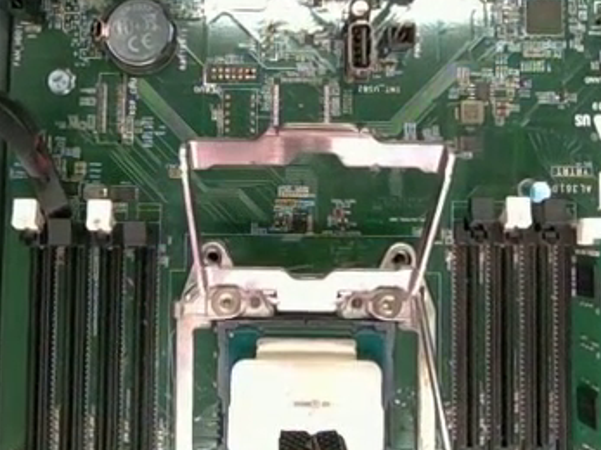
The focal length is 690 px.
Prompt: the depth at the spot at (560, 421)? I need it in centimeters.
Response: Around 20.4 centimetres.

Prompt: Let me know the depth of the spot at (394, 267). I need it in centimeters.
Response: About 20.5 centimetres from the camera.

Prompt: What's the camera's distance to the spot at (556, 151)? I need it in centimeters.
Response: Approximately 20.7 centimetres.

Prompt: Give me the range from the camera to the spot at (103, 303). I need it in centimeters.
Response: Looks like 20.1 centimetres.

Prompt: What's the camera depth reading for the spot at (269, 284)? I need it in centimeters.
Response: Approximately 20.0 centimetres.

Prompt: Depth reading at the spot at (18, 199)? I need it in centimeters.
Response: It's roughly 18.4 centimetres from the lens.

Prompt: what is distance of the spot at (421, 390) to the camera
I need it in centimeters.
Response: Looks like 20.5 centimetres.

